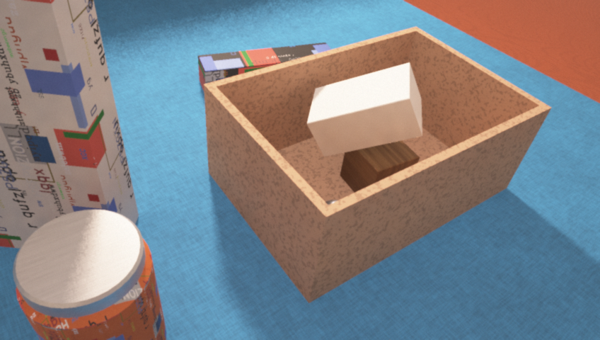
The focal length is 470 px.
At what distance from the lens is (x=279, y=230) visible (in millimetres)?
428

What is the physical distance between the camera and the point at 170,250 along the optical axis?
458 mm

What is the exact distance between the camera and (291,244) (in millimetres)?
418

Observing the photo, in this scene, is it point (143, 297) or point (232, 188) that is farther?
point (232, 188)

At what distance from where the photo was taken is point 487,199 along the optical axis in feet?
1.82

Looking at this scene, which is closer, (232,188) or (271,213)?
(271,213)

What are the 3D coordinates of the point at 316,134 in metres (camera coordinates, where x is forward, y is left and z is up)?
(0.490, -0.017, 0.037)

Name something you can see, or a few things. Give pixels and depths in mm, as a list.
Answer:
- box [366,111]: 458 mm
- jar [89,280]: 285 mm

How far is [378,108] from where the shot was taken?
0.45m

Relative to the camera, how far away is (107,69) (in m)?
0.37

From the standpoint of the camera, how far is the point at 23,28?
0.944 ft

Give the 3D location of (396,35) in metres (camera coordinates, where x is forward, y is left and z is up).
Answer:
(0.580, -0.120, 0.167)

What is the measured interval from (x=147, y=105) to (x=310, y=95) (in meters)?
0.23

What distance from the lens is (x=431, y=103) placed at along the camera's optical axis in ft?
2.01

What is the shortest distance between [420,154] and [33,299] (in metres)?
0.46

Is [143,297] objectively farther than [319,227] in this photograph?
No

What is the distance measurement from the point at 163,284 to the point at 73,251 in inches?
5.62

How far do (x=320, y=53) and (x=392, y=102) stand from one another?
0.12 meters
